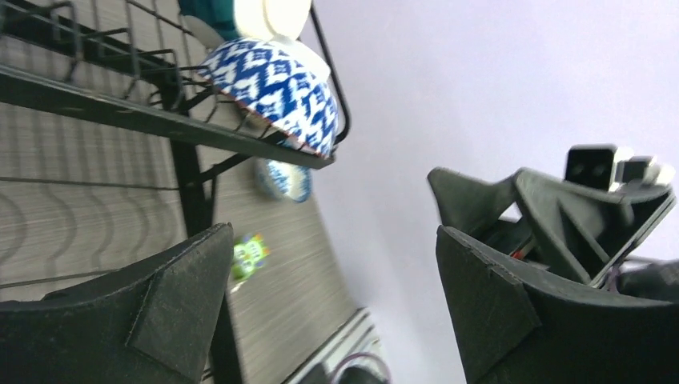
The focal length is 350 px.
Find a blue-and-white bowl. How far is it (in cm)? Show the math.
Location: (258, 75)
Endpoints: (218, 47), (336, 130)
Size in pixels = √((336 - 218)² + (130 - 47)²) = 144 px
Real size ≈ 9.3 cm
Depth = focal length × real size / size in pixels = 350 × 9.3 / 144 = 22.6 cm
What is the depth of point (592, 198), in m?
0.218
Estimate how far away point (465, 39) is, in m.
0.628
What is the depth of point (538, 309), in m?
0.073
